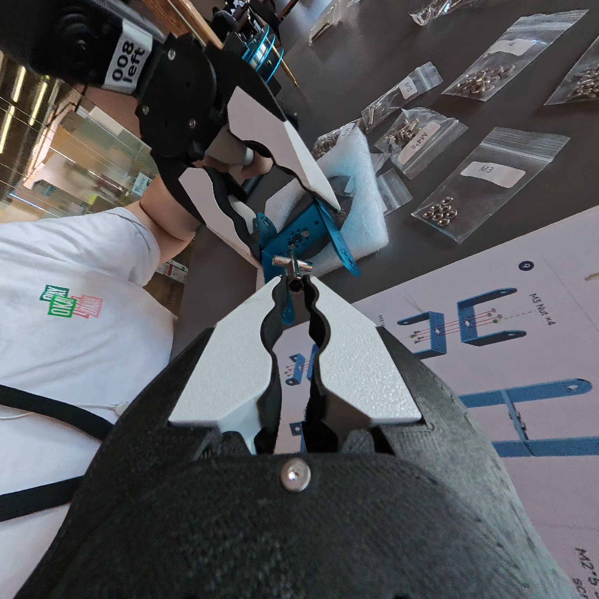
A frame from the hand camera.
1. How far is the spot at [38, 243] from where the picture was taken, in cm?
29.1 cm
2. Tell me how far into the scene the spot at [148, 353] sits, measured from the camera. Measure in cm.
29.4 cm
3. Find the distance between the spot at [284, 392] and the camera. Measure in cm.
17.3 cm
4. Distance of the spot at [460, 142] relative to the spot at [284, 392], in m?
0.201 m
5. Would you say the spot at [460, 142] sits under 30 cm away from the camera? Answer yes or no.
Yes
